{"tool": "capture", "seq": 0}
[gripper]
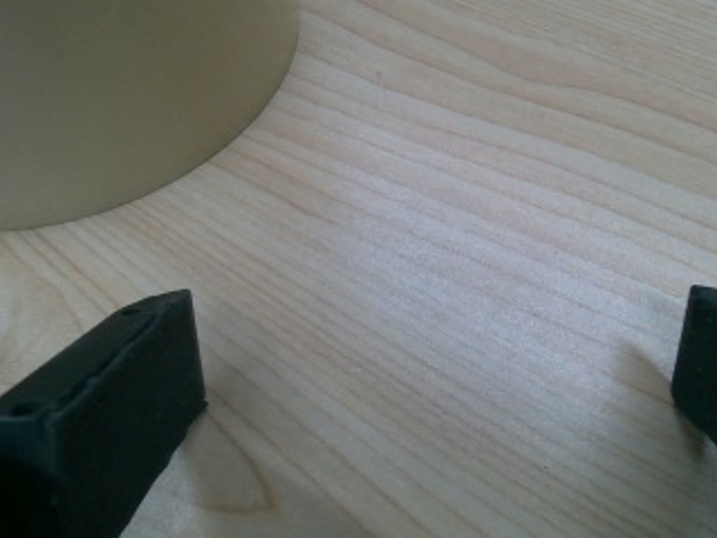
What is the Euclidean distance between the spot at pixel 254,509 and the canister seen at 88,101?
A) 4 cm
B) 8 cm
B) 8 cm

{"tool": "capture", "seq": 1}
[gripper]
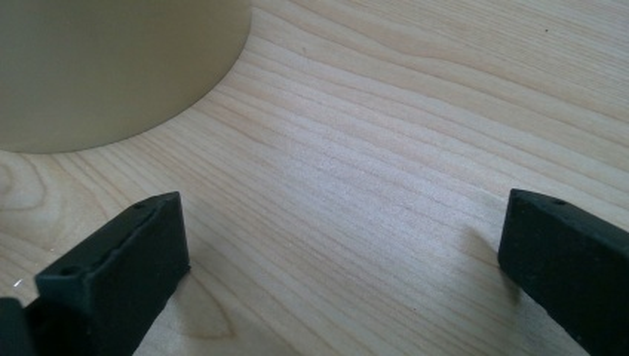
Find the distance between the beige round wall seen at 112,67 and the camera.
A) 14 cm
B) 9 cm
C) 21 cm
B) 9 cm

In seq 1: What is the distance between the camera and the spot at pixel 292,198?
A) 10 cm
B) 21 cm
A) 10 cm

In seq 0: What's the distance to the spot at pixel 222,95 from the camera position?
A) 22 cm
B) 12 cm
B) 12 cm

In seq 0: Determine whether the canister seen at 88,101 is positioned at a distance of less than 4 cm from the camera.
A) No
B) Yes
A) No

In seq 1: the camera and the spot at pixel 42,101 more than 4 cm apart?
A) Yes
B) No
A) Yes

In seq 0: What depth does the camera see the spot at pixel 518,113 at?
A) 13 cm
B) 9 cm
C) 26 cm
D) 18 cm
A) 13 cm

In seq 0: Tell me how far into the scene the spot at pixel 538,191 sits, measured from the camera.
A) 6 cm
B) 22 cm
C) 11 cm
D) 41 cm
C) 11 cm

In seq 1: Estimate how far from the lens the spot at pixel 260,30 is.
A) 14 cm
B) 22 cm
A) 14 cm

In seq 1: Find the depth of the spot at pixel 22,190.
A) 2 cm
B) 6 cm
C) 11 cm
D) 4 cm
C) 11 cm

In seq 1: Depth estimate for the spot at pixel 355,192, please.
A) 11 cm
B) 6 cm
A) 11 cm

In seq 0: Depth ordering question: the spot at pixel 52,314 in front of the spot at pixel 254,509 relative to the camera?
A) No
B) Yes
A) No

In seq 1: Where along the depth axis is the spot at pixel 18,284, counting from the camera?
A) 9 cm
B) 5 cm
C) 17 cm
A) 9 cm

